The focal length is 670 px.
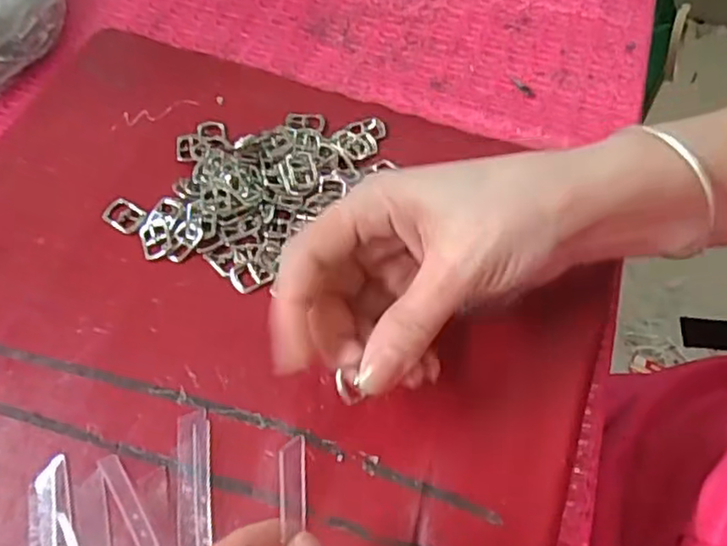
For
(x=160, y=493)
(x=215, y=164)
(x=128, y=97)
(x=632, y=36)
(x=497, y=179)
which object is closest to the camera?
(x=497, y=179)

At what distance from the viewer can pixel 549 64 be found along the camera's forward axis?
0.404m

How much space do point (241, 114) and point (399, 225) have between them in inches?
6.21

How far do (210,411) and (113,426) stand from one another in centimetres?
3.8

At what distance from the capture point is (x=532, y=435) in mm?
264

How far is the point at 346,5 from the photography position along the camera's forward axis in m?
0.433

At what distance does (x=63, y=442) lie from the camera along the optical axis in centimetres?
26.2

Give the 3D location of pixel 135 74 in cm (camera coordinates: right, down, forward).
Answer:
(-12.5, -10.9, 36.8)

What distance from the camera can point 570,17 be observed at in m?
0.424

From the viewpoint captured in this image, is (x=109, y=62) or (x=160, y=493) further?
(x=109, y=62)

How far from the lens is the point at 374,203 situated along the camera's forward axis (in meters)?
0.234

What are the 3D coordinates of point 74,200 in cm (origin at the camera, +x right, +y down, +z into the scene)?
(-13.8, -3.5, 32.0)

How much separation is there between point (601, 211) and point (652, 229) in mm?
37

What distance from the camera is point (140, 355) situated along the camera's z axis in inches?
11.14

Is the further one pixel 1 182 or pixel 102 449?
pixel 1 182

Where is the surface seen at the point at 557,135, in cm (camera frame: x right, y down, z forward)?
(10.7, -7.6, 37.0)

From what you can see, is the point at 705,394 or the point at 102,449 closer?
the point at 102,449

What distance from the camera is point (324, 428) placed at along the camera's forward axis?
0.870ft

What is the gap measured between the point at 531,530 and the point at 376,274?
0.111 metres

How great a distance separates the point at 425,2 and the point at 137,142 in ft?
0.688

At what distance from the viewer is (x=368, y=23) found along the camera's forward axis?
1.393ft

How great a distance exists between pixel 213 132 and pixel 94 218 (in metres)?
0.073

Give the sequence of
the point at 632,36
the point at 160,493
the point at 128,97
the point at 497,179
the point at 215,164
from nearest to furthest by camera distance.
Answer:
the point at 497,179, the point at 160,493, the point at 215,164, the point at 128,97, the point at 632,36
